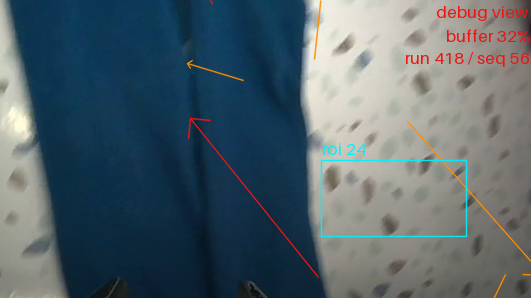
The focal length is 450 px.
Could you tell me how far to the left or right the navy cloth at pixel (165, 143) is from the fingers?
1.5 centimetres left.
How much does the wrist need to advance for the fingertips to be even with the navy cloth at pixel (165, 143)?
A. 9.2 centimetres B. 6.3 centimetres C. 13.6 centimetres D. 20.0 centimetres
C
